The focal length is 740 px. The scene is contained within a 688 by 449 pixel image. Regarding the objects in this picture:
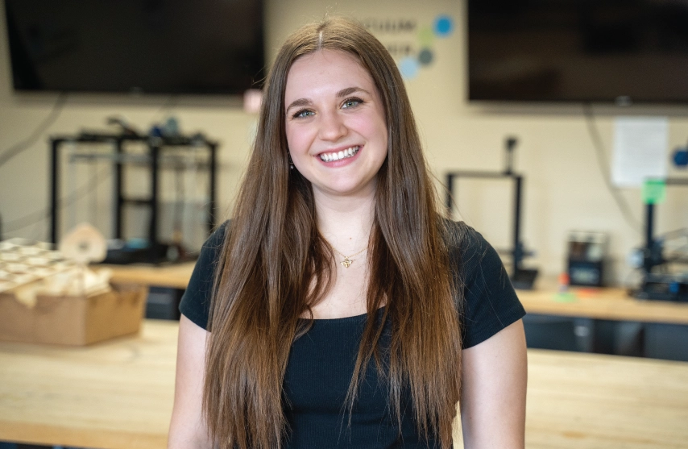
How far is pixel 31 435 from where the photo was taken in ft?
4.78

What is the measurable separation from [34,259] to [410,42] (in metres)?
2.47

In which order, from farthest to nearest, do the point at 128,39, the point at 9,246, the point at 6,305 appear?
the point at 128,39
the point at 9,246
the point at 6,305

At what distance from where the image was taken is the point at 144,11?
4.25 metres

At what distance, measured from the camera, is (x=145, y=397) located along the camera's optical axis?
5.39 feet

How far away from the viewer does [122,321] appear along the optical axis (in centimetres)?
212

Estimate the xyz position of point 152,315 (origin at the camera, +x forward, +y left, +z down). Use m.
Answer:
(3.68, 0.95, 0.45)

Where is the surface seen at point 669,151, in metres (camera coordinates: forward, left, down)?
(3.72, -1.63, -0.37)

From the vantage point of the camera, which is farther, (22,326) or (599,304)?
(599,304)

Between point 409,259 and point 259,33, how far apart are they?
119 inches

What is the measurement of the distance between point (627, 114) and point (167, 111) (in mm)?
2584

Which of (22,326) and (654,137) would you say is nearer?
(22,326)

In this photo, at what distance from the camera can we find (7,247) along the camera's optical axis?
2383 mm

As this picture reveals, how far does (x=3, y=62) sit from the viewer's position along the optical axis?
182 inches

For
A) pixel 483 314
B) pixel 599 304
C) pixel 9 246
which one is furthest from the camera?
pixel 599 304

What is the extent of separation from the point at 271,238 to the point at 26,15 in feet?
12.0

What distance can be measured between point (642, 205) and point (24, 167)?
3.63m

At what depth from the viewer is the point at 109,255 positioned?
399 cm

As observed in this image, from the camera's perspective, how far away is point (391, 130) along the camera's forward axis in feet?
4.64

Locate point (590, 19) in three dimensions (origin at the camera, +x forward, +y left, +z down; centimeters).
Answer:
(364, -121, -101)

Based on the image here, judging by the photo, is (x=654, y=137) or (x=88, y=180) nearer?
(x=654, y=137)

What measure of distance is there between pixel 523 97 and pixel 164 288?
80.6 inches

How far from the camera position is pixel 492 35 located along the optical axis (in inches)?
149
